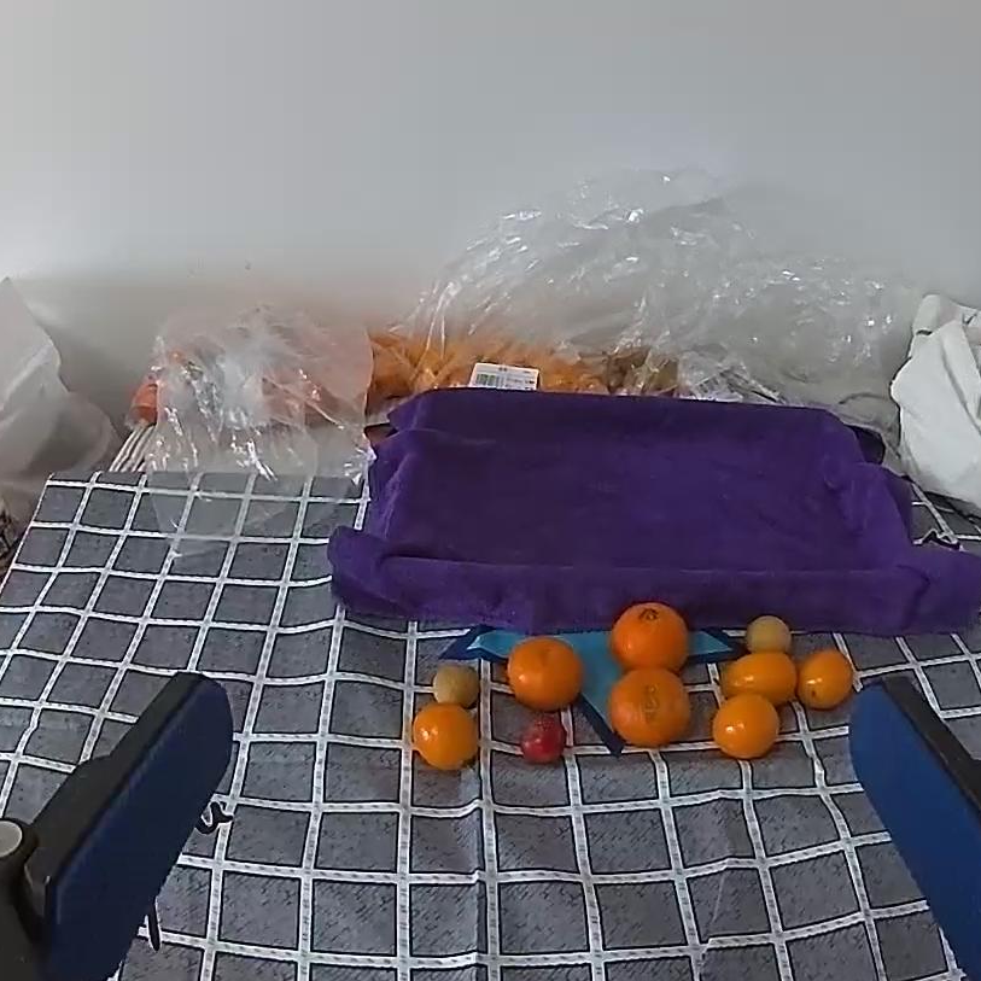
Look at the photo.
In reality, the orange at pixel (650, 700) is 4.0 cm wide.
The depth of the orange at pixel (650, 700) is 34.9 cm.
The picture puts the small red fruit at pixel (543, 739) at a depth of 34.1 cm.
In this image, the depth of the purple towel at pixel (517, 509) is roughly 50.9 cm.
